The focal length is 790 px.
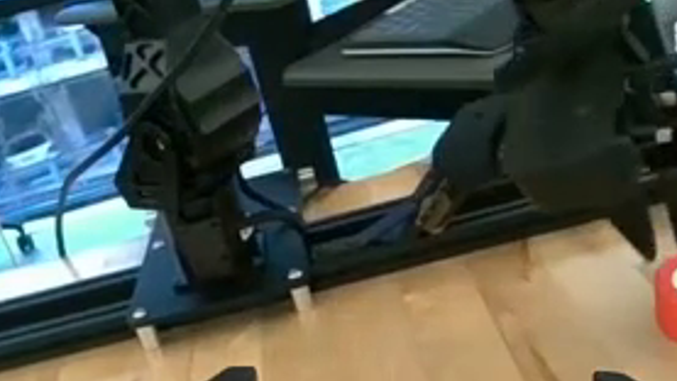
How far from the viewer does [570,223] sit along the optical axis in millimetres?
542

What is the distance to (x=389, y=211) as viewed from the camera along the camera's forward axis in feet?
1.918

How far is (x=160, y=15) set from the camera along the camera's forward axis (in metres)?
0.469

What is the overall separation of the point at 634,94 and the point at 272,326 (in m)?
0.282

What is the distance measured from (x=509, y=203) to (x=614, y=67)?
0.772ft

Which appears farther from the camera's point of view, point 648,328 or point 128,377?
point 128,377

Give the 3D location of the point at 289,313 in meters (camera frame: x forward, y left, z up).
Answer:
(0.522, 0.033, -0.083)

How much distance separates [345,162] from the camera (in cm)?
81.7

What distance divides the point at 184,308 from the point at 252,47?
407 millimetres

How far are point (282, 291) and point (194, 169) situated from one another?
9.8 centimetres

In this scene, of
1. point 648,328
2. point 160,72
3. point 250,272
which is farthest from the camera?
point 250,272

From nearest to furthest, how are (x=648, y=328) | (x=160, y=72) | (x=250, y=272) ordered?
(x=648, y=328) → (x=160, y=72) → (x=250, y=272)

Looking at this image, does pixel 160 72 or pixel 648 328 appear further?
pixel 160 72

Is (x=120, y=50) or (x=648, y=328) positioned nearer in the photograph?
(x=648, y=328)

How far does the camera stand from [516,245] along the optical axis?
53.7cm

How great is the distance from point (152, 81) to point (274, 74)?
15.51 inches

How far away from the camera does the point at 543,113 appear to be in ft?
1.104

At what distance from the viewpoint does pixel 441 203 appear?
1.736ft

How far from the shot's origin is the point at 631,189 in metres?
0.314

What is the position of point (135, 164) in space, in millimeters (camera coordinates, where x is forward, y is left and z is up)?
(502, 128, 15)

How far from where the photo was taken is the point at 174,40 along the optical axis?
47.3 cm

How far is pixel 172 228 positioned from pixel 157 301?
5.2 cm

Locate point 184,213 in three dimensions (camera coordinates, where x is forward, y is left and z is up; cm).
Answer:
(51.3, 10.0, -1.6)
